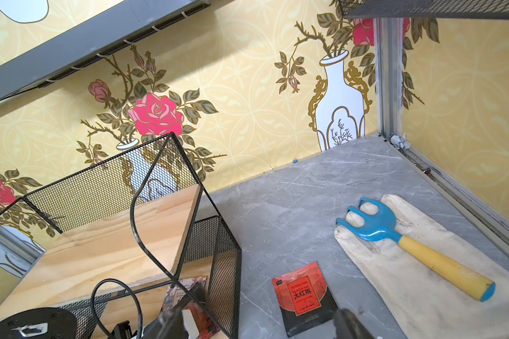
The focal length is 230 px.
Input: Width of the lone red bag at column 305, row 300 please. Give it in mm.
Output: 76 millimetres.
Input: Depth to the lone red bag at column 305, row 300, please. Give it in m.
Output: 0.335 metres.
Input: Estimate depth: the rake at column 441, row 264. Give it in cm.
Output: 28.8 centimetres.
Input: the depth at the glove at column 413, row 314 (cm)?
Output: 28.0 centimetres.
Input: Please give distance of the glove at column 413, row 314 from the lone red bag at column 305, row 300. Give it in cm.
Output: 13.2 centimetres.
